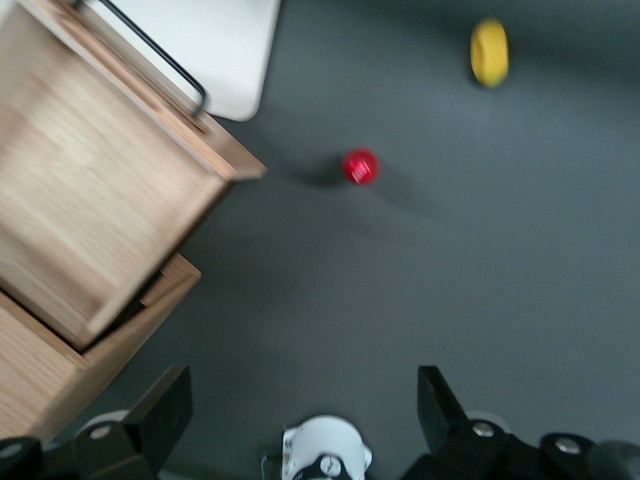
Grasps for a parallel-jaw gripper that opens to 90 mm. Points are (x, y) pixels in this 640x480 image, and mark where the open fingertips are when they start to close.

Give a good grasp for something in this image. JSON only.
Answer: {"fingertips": [[463, 56], [509, 56]]}

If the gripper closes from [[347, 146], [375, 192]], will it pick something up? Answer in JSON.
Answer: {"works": true}

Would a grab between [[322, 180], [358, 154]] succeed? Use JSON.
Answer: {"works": false, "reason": "slips"}

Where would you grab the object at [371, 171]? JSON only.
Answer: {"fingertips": [[341, 180], [377, 156]]}

